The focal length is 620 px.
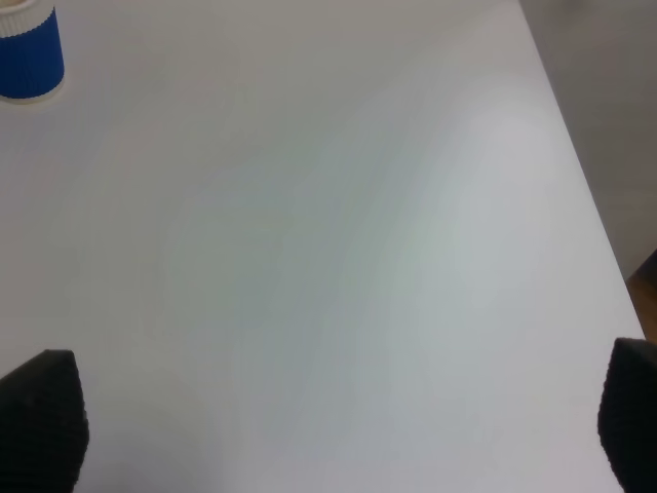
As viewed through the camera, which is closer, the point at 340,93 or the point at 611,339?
the point at 611,339

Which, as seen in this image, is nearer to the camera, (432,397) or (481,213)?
(432,397)

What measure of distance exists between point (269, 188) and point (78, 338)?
0.154 metres

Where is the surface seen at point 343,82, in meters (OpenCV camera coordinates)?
(0.014, -0.134, 0.497)

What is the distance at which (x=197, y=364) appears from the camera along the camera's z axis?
0.331 meters

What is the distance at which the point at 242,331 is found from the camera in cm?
34.7

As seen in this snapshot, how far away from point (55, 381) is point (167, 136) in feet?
1.112

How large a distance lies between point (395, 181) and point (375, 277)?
0.288 feet

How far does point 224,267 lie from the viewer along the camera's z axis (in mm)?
369

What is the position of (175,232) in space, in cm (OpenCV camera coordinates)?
(-9.2, -1.1, 37.7)

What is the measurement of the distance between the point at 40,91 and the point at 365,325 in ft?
0.848

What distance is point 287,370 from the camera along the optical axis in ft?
1.112

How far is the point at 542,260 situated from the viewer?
0.419m

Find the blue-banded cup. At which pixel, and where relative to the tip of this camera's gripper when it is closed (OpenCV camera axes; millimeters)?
[26,51], offset (-185, -150, 256)

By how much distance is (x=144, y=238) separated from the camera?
0.370m

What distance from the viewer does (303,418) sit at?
0.325 m

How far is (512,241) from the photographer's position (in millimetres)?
425

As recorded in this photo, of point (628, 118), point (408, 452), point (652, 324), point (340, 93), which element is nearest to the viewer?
point (408, 452)
